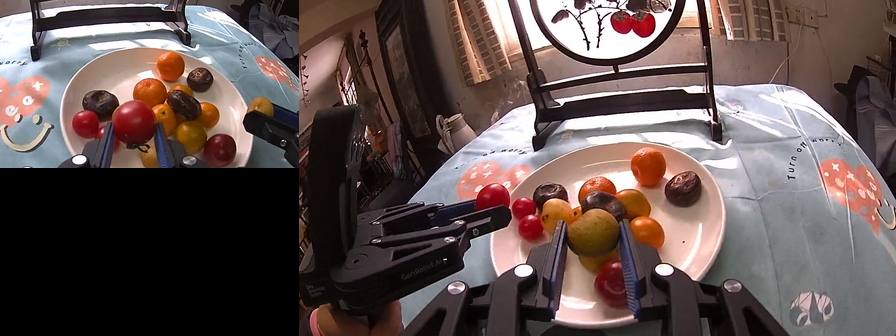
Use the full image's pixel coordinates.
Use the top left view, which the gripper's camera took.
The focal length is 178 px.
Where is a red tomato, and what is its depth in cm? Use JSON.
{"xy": [133, 121], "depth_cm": 10.9}
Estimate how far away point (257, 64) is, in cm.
35.7
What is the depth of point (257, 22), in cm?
88.1
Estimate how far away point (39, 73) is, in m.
0.274
